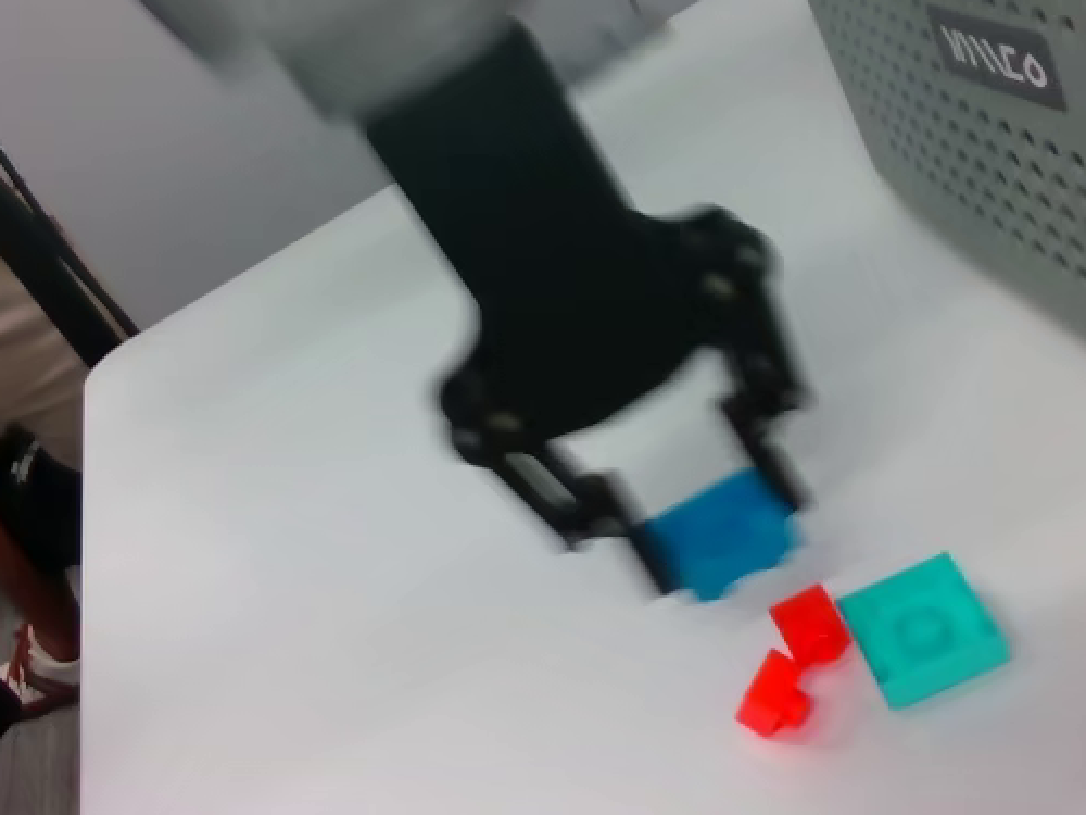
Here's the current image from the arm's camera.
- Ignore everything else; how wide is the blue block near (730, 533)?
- Around 0.9 inches across.
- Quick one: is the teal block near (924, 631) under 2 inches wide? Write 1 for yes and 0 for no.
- 1
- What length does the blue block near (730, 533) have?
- I'd say 1.4 inches.
